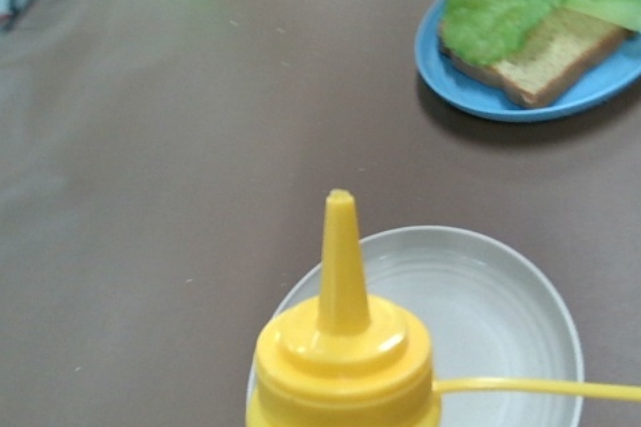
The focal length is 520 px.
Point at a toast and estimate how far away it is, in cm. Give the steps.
Position in the image: (569, 40)
Opposite edges: (473, 78), (625, 38)
Apparent size = sqrt((625 - 473)^2 + (78 - 38)^2) = 157 px
Physical size ≈ 11.7 cm
Distance from the camera = focal length * physical size / apparent size = 520 * 11.7 / 157 = 38.8 cm
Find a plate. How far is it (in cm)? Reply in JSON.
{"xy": [483, 101], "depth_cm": 41.0}
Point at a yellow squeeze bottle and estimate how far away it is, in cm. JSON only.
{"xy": [342, 414], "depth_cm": 9.5}
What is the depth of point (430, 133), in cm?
42.2
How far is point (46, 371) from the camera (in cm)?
42.0
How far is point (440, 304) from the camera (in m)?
0.335
